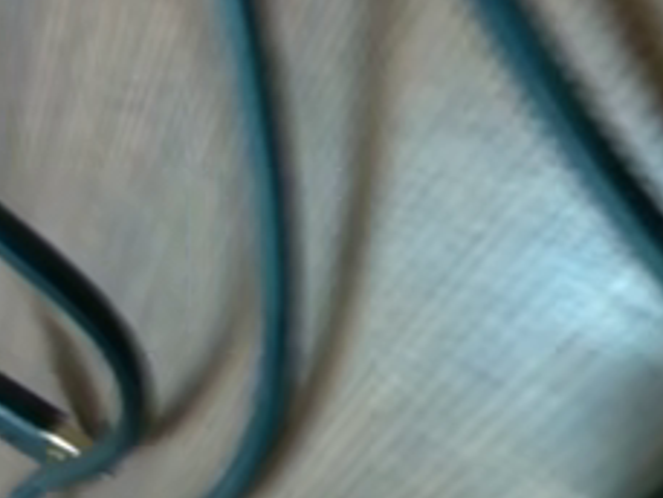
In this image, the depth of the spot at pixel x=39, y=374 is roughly 0.228 meters.
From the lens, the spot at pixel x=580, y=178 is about 0.095 meters away.
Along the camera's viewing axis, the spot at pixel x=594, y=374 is 0.101 meters out.
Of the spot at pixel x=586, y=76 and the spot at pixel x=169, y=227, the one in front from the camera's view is the spot at pixel x=586, y=76.
